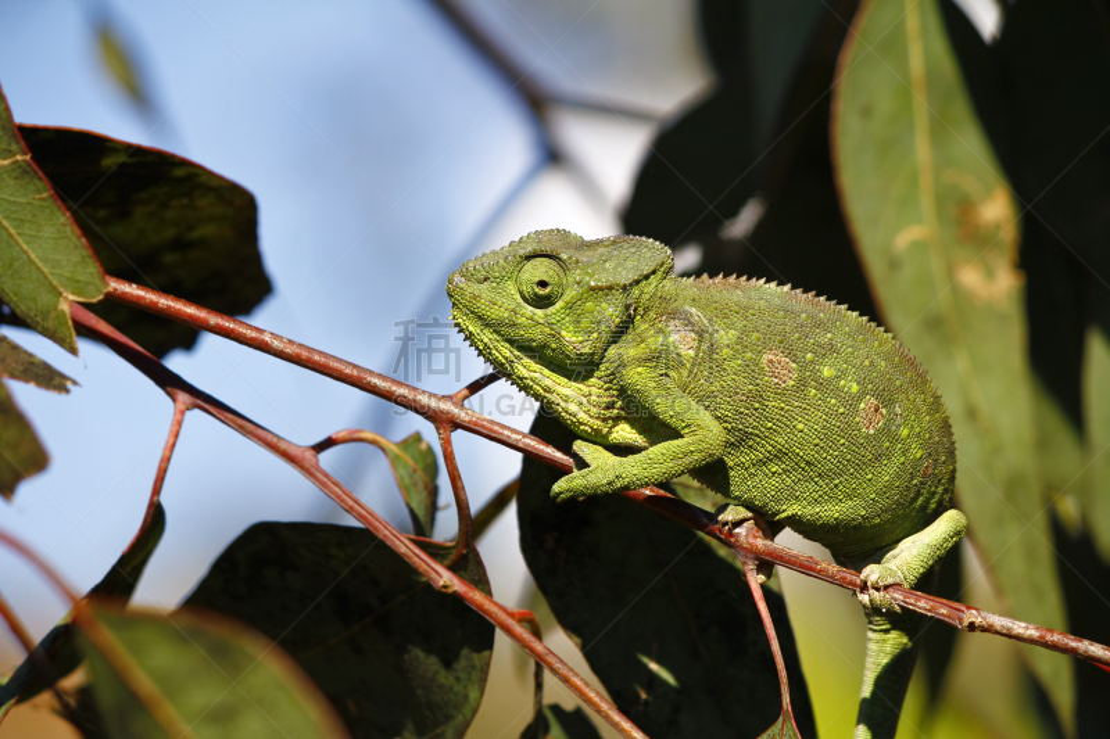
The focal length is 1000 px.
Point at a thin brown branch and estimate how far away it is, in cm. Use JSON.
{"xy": [770, 632], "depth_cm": 15.3}
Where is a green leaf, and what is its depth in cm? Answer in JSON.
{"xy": [655, 612], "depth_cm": 18.6}
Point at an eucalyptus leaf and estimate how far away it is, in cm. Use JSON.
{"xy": [156, 226], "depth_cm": 18.6}
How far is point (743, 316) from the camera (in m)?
0.18
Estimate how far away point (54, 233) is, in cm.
14.5
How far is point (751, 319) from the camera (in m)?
0.17
